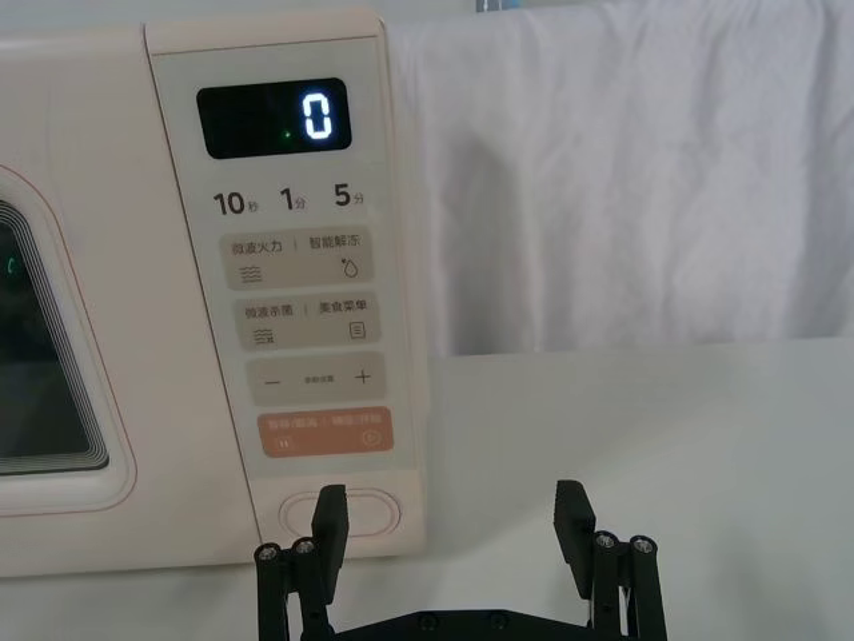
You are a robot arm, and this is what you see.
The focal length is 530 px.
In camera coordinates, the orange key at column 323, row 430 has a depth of 23.5 cm.
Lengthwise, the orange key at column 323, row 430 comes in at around 6.0 cm.
